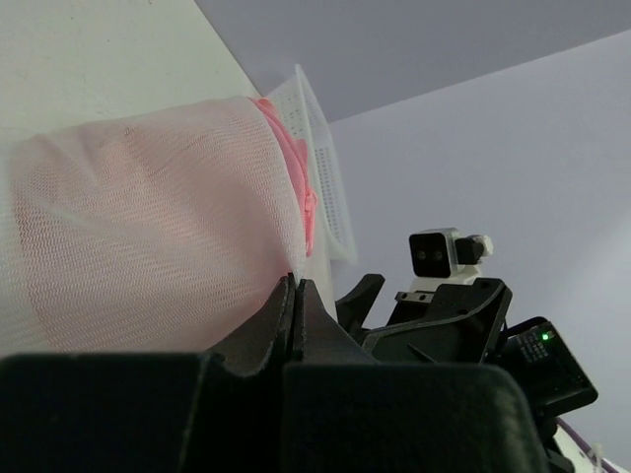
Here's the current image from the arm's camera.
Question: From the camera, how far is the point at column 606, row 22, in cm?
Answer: 75.8 centimeters.

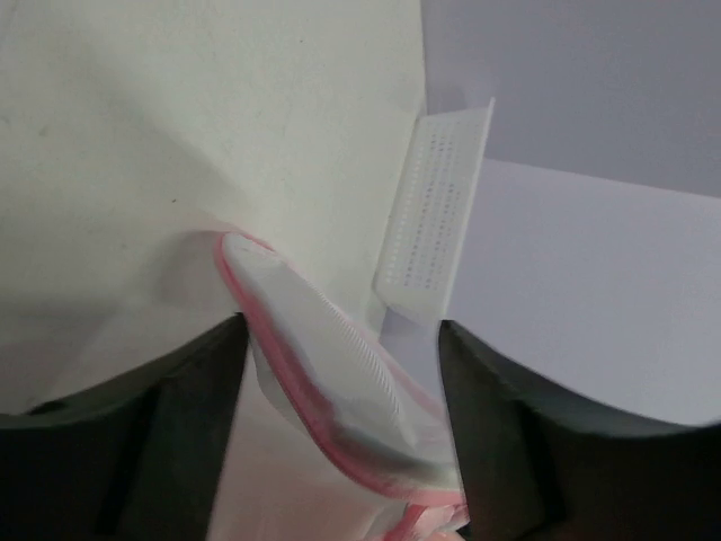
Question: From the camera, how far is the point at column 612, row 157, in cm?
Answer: 71.8 centimeters.

